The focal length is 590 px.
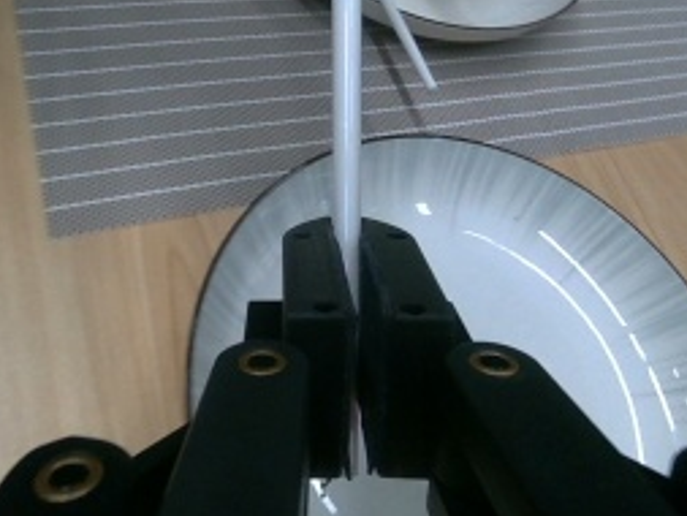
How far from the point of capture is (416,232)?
22.3 centimetres

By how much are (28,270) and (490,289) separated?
0.165m

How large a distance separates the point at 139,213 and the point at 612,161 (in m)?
0.224

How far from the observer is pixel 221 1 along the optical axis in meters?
0.274

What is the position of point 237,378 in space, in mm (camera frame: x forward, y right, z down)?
(65, -12, 13)

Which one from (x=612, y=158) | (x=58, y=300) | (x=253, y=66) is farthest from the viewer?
(x=612, y=158)

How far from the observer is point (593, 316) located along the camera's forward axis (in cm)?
22.7

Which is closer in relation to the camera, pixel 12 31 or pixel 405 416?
pixel 405 416

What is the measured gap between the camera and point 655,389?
215 mm

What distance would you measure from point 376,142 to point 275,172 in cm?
5.0

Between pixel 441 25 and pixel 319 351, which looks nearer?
pixel 319 351

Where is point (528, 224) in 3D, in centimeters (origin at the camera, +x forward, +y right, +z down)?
(23.0, 6.9, -1.3)

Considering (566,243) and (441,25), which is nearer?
(566,243)

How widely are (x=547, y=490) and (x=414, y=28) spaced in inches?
9.84

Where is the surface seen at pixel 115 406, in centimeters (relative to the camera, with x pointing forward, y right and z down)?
(18.0, -7.2, 4.7)

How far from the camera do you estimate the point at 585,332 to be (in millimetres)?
226

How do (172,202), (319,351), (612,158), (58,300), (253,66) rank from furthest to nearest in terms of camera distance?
(612,158), (253,66), (172,202), (58,300), (319,351)

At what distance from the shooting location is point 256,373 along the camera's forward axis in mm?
66

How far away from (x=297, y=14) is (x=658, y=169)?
0.635ft

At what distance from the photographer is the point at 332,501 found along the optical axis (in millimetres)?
177

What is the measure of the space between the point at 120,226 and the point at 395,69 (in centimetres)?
15.3

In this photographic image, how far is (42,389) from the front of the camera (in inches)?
6.91

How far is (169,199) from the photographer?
8.59 inches
